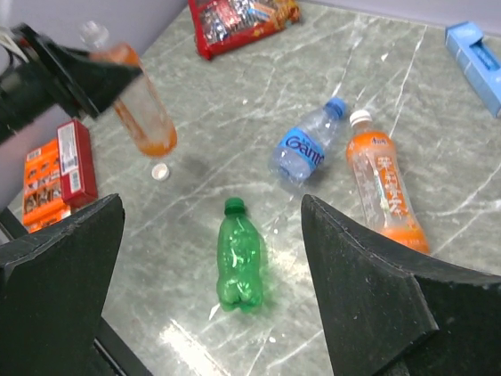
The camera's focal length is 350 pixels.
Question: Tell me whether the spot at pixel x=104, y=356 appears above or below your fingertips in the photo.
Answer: below

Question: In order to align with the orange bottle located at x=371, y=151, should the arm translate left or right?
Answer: right

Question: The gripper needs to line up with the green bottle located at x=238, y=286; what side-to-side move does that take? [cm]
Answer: right 2.4 cm

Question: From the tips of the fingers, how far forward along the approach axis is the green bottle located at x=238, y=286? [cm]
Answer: 7.5 cm

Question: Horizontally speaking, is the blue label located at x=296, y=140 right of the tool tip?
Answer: yes

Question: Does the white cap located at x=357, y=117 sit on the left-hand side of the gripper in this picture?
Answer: no

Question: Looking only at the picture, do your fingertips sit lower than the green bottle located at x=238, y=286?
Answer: no

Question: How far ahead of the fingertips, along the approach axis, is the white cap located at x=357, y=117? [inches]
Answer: 11.6 in

